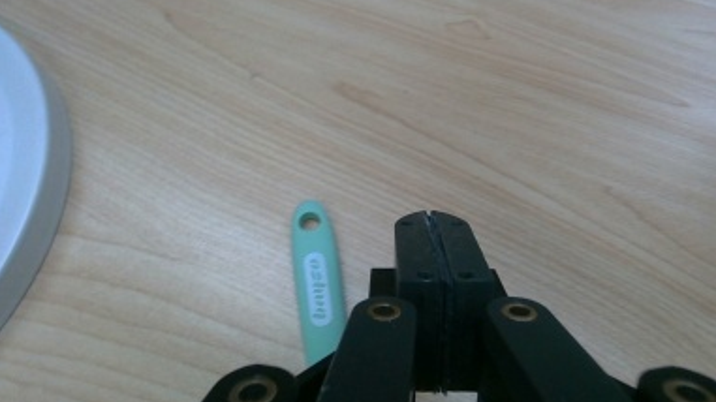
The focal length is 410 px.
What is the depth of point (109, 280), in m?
0.14
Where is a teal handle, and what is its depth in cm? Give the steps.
Location: (316, 256)
Endpoints: (295, 285), (340, 279)
Apparent size = sqrt((340 - 295)**2 + (285 - 279)**2) = 45 px
Physical size ~ 1.5 cm
Distance from the camera = focal length * physical size / apparent size = 410 * 1.5 / 45 = 13.7 cm
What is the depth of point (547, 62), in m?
0.18
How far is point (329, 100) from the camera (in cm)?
17.2
